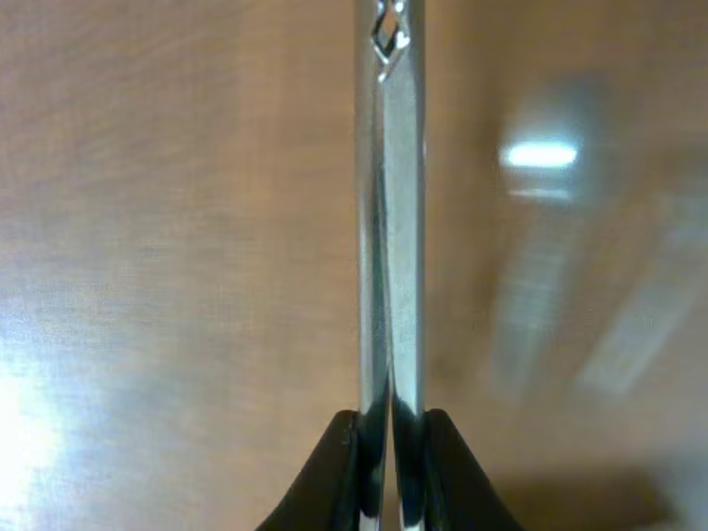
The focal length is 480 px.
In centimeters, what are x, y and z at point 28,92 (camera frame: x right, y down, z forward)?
(-8.0, -4.3, 12.5)

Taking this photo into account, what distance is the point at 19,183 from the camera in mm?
133

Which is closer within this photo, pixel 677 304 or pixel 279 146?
pixel 279 146

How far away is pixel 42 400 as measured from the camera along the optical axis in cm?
15.9

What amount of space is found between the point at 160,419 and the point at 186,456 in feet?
0.066

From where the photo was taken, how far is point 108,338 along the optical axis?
15.7cm

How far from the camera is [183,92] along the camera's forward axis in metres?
0.134

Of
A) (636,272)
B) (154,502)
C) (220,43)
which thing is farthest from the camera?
(636,272)

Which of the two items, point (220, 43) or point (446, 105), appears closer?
point (220, 43)

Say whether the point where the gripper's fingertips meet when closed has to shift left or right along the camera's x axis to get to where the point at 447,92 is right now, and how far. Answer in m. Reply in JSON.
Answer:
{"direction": "right", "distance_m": 0.023}

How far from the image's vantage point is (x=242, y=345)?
0.170 m

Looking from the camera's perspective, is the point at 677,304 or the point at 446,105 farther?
the point at 677,304

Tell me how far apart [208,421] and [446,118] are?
0.446 ft

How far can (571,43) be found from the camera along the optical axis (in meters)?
0.157

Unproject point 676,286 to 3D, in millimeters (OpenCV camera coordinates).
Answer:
(161, 11, 224)

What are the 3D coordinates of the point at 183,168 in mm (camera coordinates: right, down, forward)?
(-48, -28, 142)

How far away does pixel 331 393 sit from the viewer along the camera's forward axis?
7.46 inches

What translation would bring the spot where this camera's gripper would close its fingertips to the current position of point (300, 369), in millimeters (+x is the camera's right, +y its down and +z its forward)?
(-27, 5, 86)

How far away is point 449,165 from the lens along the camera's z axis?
0.164 meters

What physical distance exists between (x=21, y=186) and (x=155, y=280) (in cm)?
4.2

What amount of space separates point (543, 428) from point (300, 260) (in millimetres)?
162

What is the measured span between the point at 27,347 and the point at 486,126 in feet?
0.526

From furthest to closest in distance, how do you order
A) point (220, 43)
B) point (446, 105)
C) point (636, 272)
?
point (636, 272), point (446, 105), point (220, 43)

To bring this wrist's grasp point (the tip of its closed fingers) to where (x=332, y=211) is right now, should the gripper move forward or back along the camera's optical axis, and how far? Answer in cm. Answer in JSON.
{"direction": "forward", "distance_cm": 6.4}

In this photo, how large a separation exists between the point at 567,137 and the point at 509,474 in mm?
174

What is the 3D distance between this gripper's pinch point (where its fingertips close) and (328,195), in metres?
0.085

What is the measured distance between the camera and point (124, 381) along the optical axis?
16.4cm
